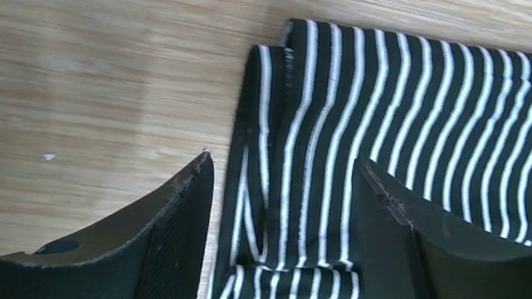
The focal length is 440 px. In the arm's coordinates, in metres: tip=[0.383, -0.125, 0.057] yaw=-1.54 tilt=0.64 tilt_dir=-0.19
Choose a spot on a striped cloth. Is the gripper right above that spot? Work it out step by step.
Striped cloth: at (530, 143)
Going straight down, the gripper lands at: (272, 135)
Offset right in the image ≈ 0.126 m
Offset up in the image ≈ -0.012 m
Image right, in the arm's axes = (cos(yaw), sin(yaw)) = (cos(-1.54), sin(-1.54)) = (0.031, -1.000)
Image up, in the arm's axes = (-sin(yaw), cos(yaw)) = (1.000, 0.031)
Move = offset right × image right + offset up × image up = 0.126 × (0.031, -1.000) + (-0.012) × (1.000, 0.031) = (-0.008, -0.126) m
Goal = tip + move = (0.383, -0.125) + (-0.008, -0.126) = (0.375, -0.251) m
Length of the move = √((-0.008)² + (-0.126)²) = 0.126 m
Lined up (within 0.02 m)? 0.126 ≥ 0.02, so no
